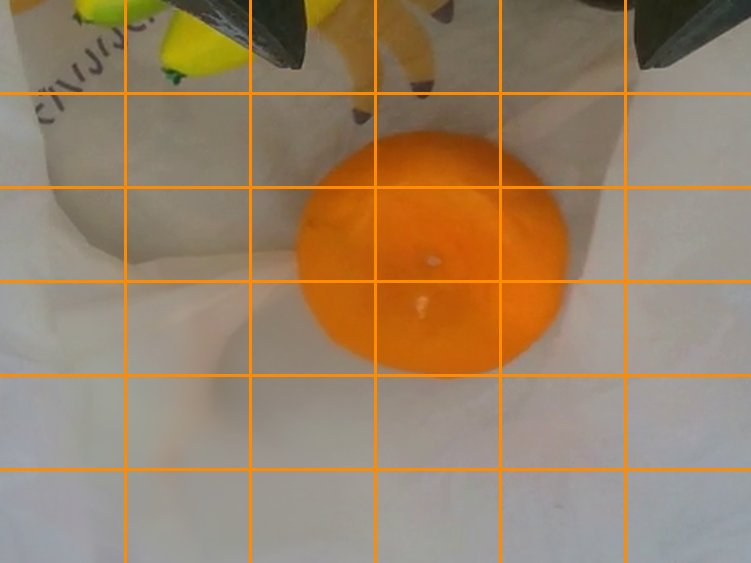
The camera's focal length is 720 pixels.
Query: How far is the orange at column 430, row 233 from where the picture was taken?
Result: 0.247 m.
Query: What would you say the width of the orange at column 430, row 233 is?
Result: 0.096 m.
